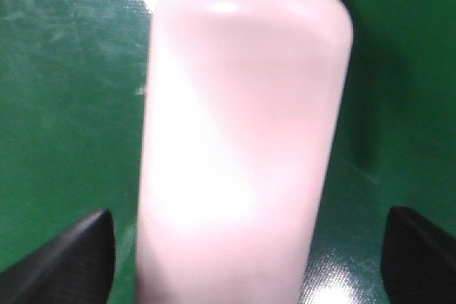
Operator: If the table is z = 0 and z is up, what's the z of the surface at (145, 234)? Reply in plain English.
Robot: It's 4.9 centimeters up.
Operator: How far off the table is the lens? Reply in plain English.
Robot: It's 13.8 centimeters up.
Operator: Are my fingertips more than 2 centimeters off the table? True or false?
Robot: true
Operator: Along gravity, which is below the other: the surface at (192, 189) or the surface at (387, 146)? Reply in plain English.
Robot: The surface at (387, 146) is lower.
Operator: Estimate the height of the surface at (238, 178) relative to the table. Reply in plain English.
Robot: Its height is 5.3 centimeters.
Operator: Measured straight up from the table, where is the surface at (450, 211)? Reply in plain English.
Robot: It's 0.0 centimeters up.
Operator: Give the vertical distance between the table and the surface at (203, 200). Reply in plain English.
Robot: Its height is 5.4 centimeters.
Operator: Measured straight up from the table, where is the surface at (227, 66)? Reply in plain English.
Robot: It's 5.0 centimeters up.
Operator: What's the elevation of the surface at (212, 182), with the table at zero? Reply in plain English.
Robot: Its height is 5.4 centimeters.
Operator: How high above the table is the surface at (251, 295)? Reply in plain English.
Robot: Its height is 5.3 centimeters.
